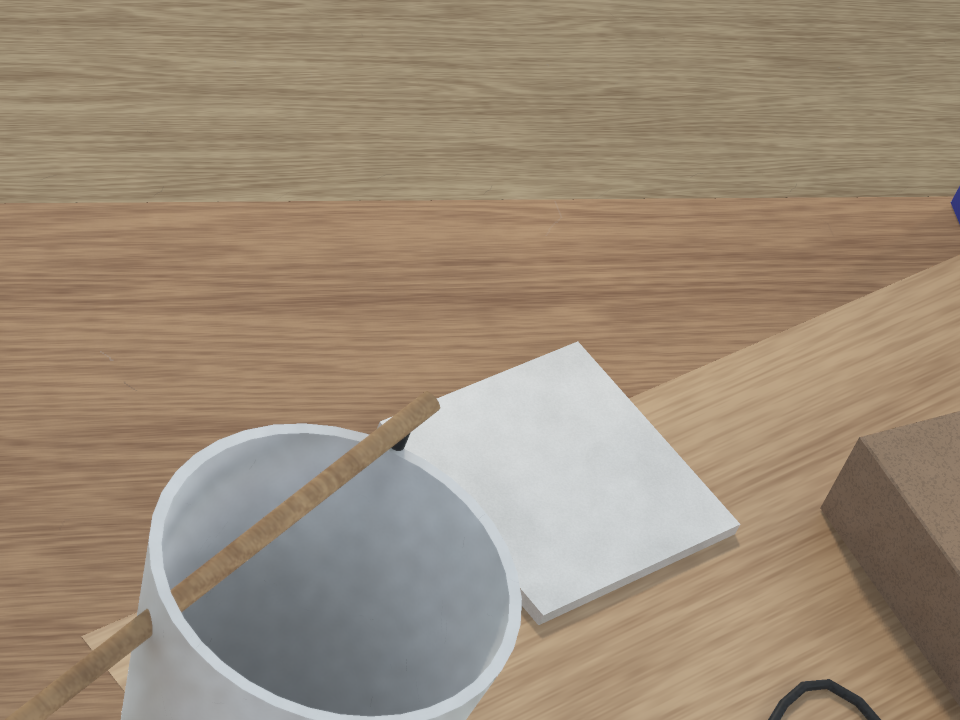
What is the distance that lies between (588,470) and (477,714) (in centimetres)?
12.7

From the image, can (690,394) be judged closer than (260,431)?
No

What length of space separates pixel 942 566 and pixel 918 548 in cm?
1.4

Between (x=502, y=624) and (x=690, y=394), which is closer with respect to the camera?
(x=502, y=624)

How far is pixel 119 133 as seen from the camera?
2720mm

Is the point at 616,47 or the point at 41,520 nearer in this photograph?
the point at 41,520

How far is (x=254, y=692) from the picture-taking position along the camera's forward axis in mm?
807

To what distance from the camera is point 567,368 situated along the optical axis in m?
1.38

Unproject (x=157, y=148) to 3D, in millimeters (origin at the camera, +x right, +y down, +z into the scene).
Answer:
(-243, -160, 2721)

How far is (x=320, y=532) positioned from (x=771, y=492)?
0.52 m

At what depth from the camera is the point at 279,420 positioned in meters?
1.33

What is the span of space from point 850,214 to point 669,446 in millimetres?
181

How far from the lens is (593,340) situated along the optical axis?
55.44 inches

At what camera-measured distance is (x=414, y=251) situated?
1413 mm

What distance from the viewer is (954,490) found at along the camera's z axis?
52.97 inches

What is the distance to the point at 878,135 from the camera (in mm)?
2978

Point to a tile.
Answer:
[570, 479]

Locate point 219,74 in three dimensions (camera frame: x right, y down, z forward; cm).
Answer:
(-20.2, -22.1, 279.6)
